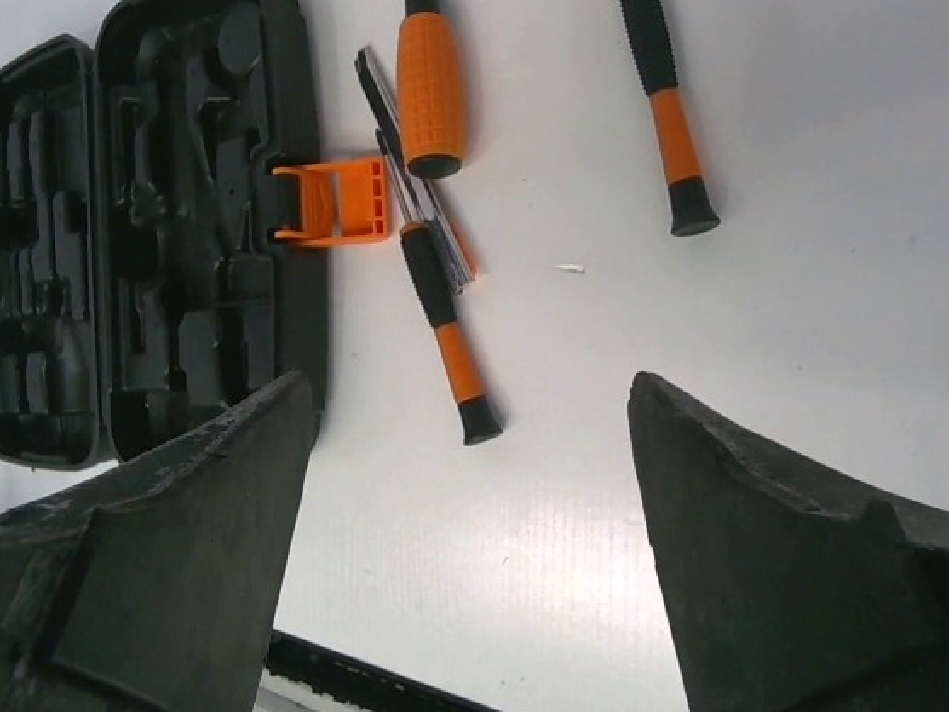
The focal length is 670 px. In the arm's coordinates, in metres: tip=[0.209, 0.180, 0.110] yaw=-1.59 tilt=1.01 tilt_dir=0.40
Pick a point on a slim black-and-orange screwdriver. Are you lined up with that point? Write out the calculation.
Slim black-and-orange screwdriver: at (644, 12)
Where the gripper would land if it went straight down: (628, 354)
Gap right in the picture ≈ 0.010 m
Gap up in the picture ≈ 0.117 m
Picture right, in the arm's axes = (cos(yaw), sin(yaw)) = (cos(-1.59), sin(-1.59)) = (-0.019, -1.000)
Picture up, in the arm's axes = (-sin(yaw), cos(yaw)) = (1.000, -0.019)
Move = gap right × picture right + gap up × picture up = 0.010 × (-0.019, -1.000) + 0.117 × (1.000, -0.019) = (0.117, -0.012) m
New position = tip + move = (0.209, 0.180) + (0.117, -0.012) = (0.326, 0.168) m
Distance to move = √(0.117² + (-0.012)²) = 0.118 m
Lined up (within 0.02 m)? 0.118 ≥ 0.02, so no
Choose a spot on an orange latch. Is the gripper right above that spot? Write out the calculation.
Orange latch: at (345, 195)
Where the gripper would land if it went straight down: (628, 354)
Gap right in the picture ≈ -0.128 m
Gap up in the picture ≈ 0.067 m
Picture right, in the arm's axes = (cos(yaw), sin(yaw)) = (cos(-1.59), sin(-1.59)) = (-0.019, -1.000)
Picture up, in the arm's axes = (-sin(yaw), cos(yaw)) = (1.000, -0.019)
Move = gap right × picture right + gap up × picture up = -0.128 × (-0.019, -1.000) + 0.067 × (1.000, -0.019) = (0.069, 0.127) m
New position = tip + move = (0.209, 0.180) + (0.069, 0.127) = (0.278, 0.307) m
Distance to move = √(0.069² + 0.127²) = 0.145 m
Lined up (within 0.02 m)? 0.145 ≥ 0.02, so no
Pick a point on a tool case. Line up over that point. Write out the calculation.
Tool case: at (143, 302)
Where the gripper would land if it went straight down: (628, 354)
Gap right in the picture ≈ -0.250 m
Gap up in the picture ≈ 0.018 m
Picture right, in the arm's axes = (cos(yaw), sin(yaw)) = (cos(-1.59), sin(-1.59)) = (-0.019, -1.000)
Picture up, in the arm's axes = (-sin(yaw), cos(yaw)) = (1.000, -0.019)
Move = gap right × picture right + gap up × picture up = -0.250 × (-0.019, -1.000) + 0.018 × (1.000, -0.019) = (0.023, 0.250) m
New position = tip + move = (0.209, 0.180) + (0.023, 0.250) = (0.232, 0.430) m
Distance to move = √(0.023² + 0.250²) = 0.251 m
Lined up already (within 0.02 m)? 0.251 ≥ 0.02, so no
